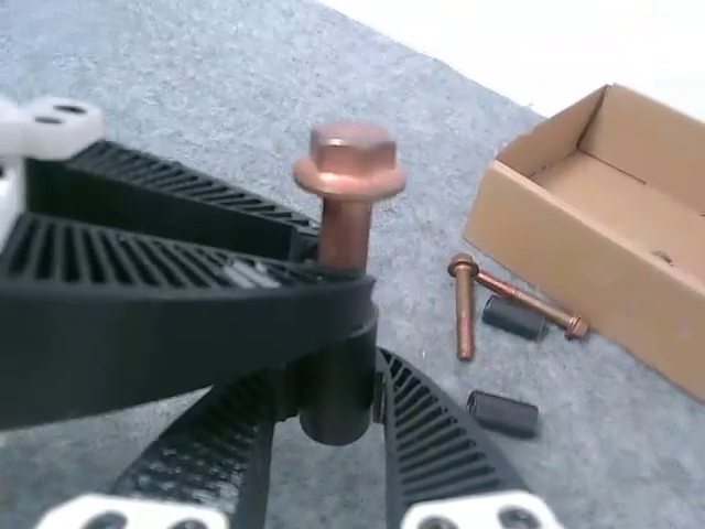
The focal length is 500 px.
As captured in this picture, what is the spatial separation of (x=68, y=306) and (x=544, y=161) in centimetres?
40.7

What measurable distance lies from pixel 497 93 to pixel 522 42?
0.051 m

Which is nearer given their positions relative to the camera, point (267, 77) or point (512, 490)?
point (512, 490)

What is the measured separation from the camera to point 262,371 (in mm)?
111

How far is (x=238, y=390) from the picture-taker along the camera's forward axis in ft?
0.342

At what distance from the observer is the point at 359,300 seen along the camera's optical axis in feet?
0.333

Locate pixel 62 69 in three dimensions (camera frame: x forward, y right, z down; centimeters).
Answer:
(44.0, -26.6, -17.3)

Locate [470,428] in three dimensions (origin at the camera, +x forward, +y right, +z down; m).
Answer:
(0.095, 0.021, 0.031)

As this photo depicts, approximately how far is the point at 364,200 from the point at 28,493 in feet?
0.742

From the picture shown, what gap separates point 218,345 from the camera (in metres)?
0.073

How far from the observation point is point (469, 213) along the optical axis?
348mm

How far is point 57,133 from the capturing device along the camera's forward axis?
0.308 ft

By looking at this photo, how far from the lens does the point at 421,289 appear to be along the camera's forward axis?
326 mm

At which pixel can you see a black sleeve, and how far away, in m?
(334, 380), 0.115 m

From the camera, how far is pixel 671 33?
0.404m

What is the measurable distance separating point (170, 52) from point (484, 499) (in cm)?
51.4

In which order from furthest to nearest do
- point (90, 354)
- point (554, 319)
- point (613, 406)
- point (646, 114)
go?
point (646, 114) → point (554, 319) → point (613, 406) → point (90, 354)

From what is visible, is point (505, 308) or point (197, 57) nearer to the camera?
point (505, 308)
